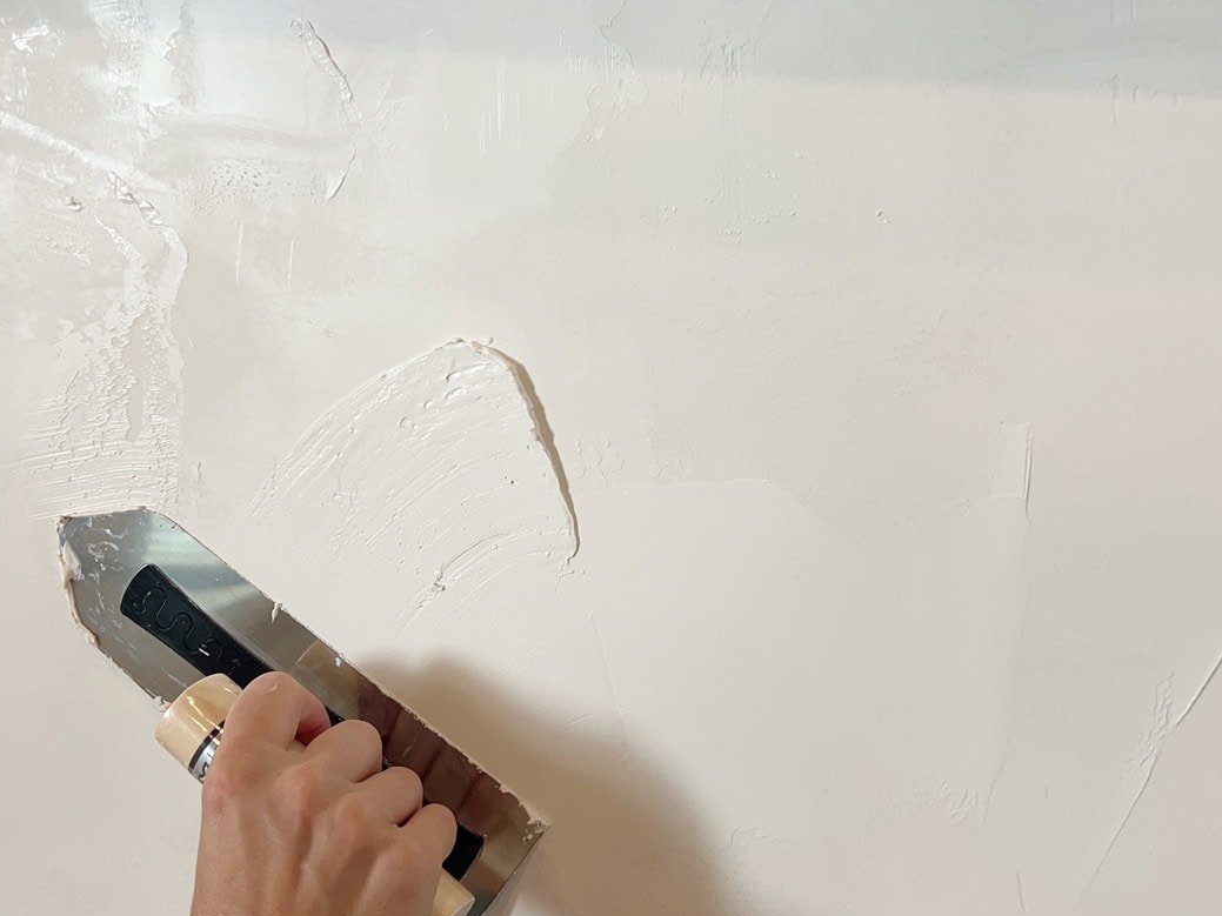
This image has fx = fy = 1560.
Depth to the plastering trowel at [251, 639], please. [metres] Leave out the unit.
0.606
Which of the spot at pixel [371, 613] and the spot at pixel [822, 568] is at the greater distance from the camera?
spot at pixel [371, 613]
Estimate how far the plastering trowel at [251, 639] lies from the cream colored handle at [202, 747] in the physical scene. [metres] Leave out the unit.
0.053
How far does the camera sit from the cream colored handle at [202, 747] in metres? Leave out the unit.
0.568
